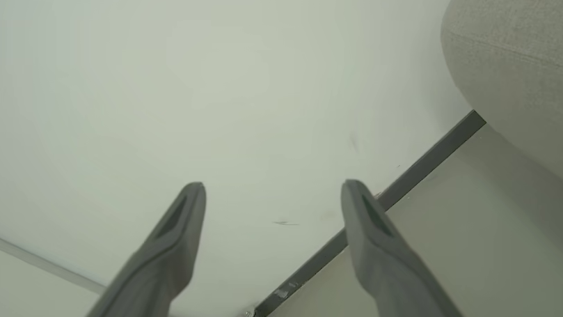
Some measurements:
camera distance: the spot at pixel (232, 79) less than the spot at pixel (206, 286)? Reply YES or NO.

YES

How far does the spot at pixel (127, 100) lie from the point of view of this shot? Tell me briefly.

About 72.1 cm from the camera.

Tell me the distance from the viewpoint to the spot at pixel (257, 83). Tell me briefly.

Approximately 72.3 cm.

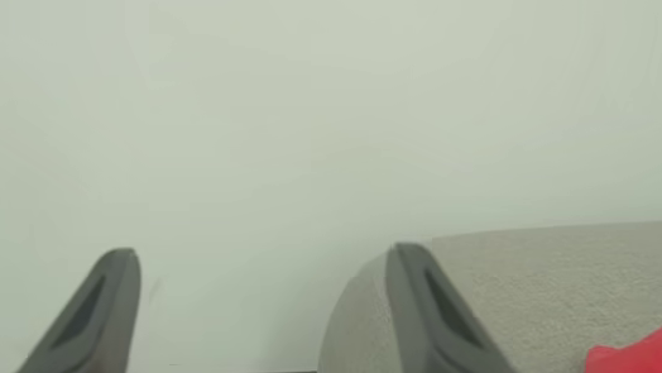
How far does the spot at pixel (348, 244) lie from the point of view of this shot? Tell me briefly.

About 81.9 cm from the camera.

Tell me the distance from the viewpoint to the spot at pixel (403, 189). Tell me briefly.

Approximately 80.1 cm.

